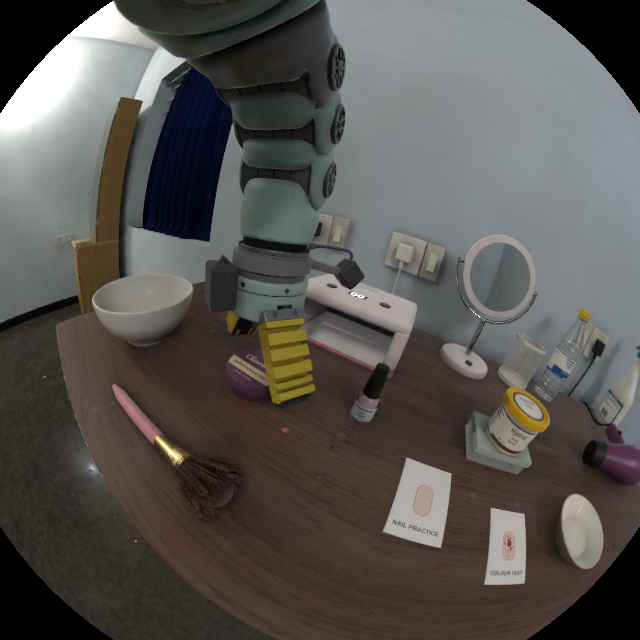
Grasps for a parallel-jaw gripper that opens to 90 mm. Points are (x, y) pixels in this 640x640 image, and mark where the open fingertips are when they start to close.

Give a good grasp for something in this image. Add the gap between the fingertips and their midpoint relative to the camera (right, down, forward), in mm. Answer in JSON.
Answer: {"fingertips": [[353, 385], [389, 400]], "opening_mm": 38, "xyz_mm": [50, 71, 212]}

